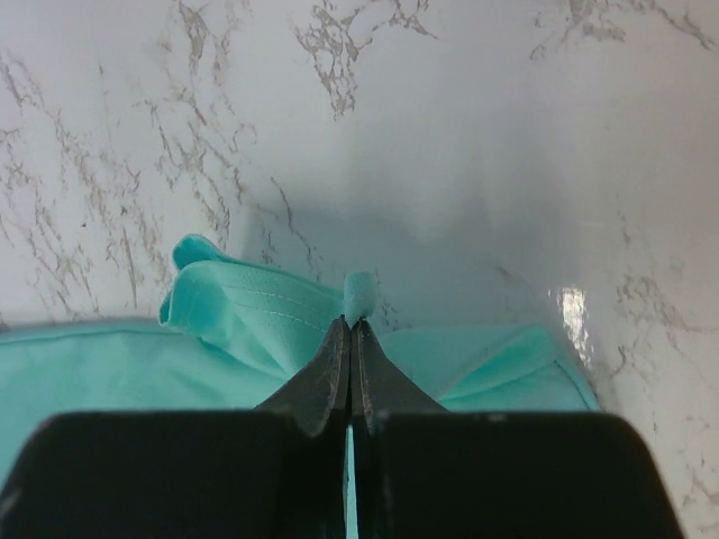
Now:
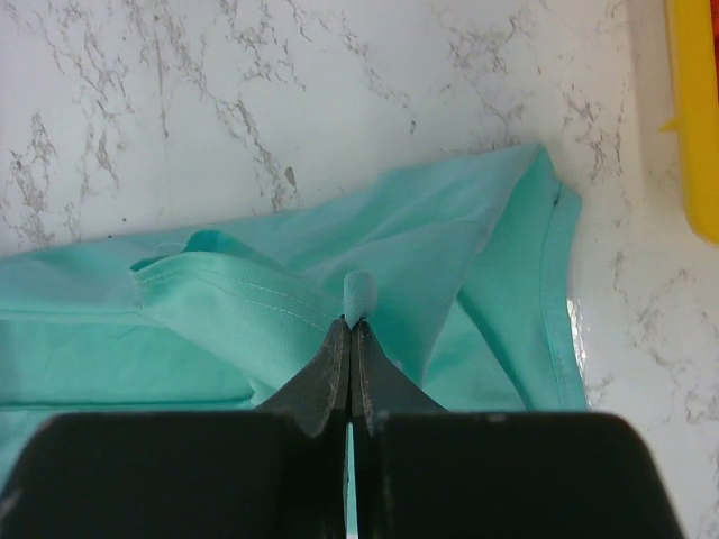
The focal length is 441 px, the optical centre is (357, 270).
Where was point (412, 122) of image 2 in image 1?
hidden
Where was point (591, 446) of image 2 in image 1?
on the gripper
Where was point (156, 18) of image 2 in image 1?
[124, 210]
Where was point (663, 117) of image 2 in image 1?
out of view
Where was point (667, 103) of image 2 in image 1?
out of view
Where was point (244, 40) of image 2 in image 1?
hidden
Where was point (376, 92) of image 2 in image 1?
hidden
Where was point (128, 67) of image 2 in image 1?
[92, 262]
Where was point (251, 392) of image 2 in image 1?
out of view
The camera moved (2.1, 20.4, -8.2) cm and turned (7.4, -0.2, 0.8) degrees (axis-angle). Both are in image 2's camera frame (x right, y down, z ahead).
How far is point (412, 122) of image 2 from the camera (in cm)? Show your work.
Match in image 1: hidden, so can't triangulate
Depth ≈ 28.2 cm
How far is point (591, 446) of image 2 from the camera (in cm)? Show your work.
Match in image 1: it moves with the camera, so can't triangulate
Depth ≈ 3.2 cm
